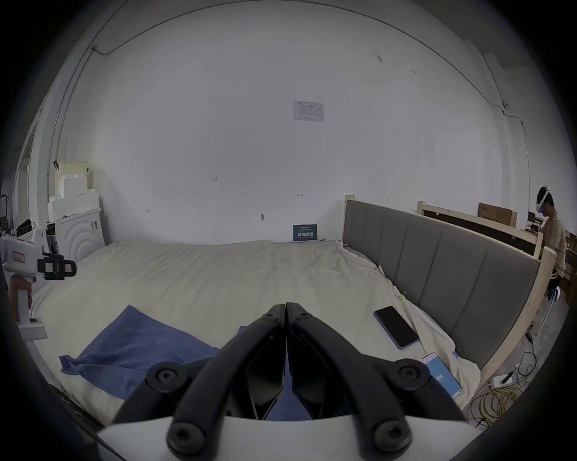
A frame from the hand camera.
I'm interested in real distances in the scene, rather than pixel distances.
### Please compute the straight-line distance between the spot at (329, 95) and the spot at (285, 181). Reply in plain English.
Approximately 78.2 cm.

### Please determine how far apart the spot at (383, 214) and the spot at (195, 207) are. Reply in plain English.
Roughly 120.4 cm.

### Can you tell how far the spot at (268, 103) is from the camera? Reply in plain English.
99.9 cm.

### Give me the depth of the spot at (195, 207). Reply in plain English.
About 113.3 cm.

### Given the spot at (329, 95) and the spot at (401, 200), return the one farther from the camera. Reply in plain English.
The spot at (401, 200) sits farther back.

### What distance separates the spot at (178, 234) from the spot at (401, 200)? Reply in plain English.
Around 189.8 cm.

